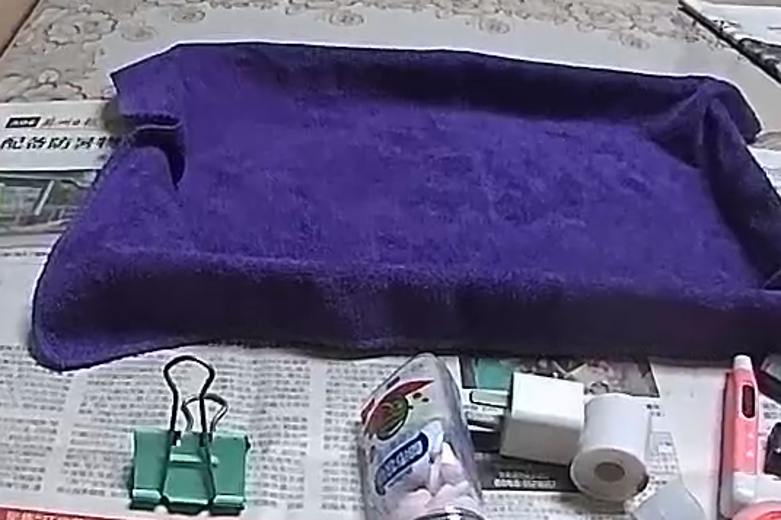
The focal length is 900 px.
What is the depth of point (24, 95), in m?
0.535
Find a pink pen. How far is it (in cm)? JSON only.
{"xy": [742, 411], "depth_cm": 34.5}
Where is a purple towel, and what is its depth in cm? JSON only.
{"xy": [362, 201], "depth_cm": 44.9}
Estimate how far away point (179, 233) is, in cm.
40.4
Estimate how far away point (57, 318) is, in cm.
36.6
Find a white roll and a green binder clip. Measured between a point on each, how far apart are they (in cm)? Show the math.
White roll: at (612, 458), depth: about 31.5 cm
Green binder clip: at (184, 463), depth: about 32.2 cm
Offset in the image plane: about 15.6 cm
Depth offset = 32.2 - 31.5 = 0.7 cm
Total distance = sqrt(offset in the image plane^2 + depth offset^2) = sqrt(15.6^2 + 0.7^2) = 15.6 cm
